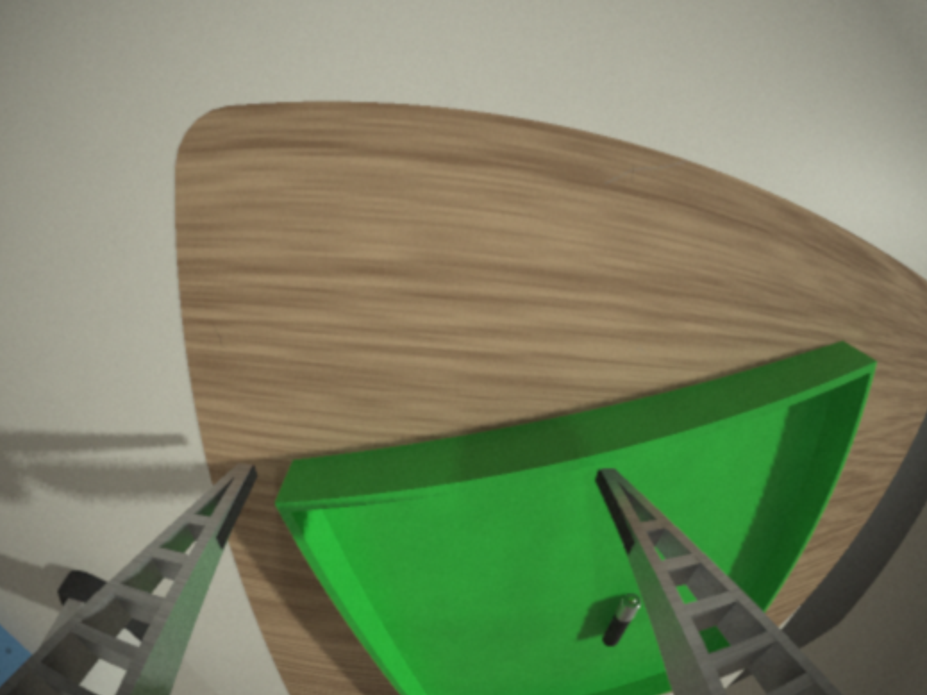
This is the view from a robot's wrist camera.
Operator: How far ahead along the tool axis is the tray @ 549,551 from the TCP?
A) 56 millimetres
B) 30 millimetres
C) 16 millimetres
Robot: C
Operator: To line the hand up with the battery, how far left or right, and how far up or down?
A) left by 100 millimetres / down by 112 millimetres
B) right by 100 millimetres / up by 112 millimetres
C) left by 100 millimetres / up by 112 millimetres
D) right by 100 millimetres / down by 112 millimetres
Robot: D
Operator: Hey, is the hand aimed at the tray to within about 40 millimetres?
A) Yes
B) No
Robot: B
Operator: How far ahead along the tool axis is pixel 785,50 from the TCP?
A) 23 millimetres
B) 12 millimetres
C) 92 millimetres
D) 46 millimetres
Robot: A
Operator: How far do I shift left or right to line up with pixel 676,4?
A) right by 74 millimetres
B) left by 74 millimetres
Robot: A
